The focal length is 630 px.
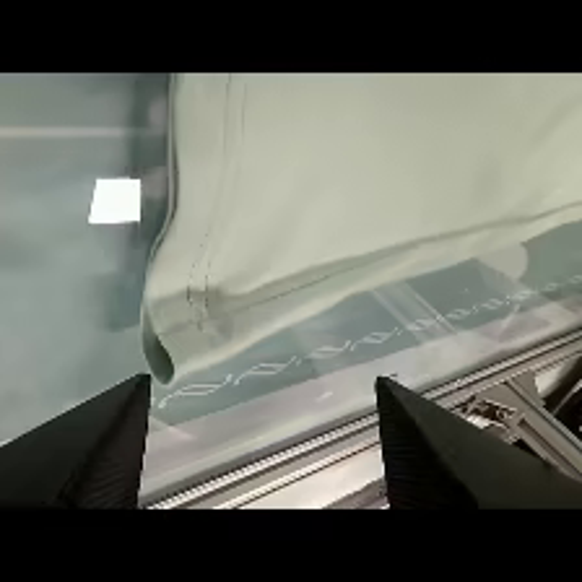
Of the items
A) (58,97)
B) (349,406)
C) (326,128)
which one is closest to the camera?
(58,97)

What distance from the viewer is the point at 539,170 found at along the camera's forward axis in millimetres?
303

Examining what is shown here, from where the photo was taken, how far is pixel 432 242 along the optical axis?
285 millimetres

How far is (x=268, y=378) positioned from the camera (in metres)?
0.280

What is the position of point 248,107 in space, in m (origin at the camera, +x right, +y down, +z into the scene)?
(-0.007, -0.054, 0.174)

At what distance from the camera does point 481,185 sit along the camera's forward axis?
279mm

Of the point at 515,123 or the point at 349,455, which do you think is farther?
the point at 349,455

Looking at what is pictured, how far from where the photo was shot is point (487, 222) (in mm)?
305

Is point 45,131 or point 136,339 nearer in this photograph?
point 45,131

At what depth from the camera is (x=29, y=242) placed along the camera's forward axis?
163mm

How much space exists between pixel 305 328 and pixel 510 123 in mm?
121

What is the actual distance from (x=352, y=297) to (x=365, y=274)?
1.3 centimetres

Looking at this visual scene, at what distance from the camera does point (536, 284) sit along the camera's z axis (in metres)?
0.411

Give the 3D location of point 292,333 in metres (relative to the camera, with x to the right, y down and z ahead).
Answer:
(0.009, 0.014, 0.267)

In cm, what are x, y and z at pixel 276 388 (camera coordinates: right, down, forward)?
(0.2, 4.1, 29.1)

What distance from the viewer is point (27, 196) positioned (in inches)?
6.07

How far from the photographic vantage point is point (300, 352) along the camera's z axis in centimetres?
28.1

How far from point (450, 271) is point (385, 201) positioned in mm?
92

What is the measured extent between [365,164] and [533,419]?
0.355m

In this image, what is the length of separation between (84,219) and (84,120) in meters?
0.029

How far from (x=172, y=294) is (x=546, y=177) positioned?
0.211m

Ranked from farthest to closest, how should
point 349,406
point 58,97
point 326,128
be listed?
point 349,406
point 326,128
point 58,97
